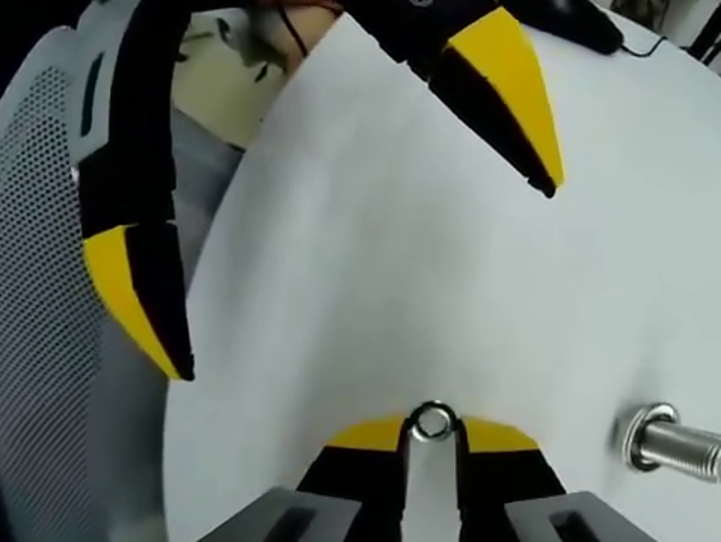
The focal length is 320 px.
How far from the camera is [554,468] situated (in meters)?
0.106

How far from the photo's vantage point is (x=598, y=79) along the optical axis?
149mm

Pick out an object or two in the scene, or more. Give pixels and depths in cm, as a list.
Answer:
- washer (432, 420): 12.3 cm

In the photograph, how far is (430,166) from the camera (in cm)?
15.2

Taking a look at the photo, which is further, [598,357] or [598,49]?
[598,49]

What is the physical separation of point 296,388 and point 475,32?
0.147 meters

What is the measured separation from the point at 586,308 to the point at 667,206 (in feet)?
0.308

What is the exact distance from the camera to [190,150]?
159 millimetres

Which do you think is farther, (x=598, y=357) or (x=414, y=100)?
(x=414, y=100)

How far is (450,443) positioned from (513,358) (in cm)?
4.7

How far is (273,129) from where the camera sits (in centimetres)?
17.9

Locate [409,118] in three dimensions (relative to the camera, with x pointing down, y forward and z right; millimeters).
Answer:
(-85, 162, 24)

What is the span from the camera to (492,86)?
0.193ft

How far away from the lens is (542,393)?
0.382 ft

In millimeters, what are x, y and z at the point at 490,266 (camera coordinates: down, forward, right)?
(-2, 134, 58)

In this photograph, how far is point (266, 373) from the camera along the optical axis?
143 millimetres

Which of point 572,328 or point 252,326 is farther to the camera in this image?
point 252,326

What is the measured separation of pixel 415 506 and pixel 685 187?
24.5cm
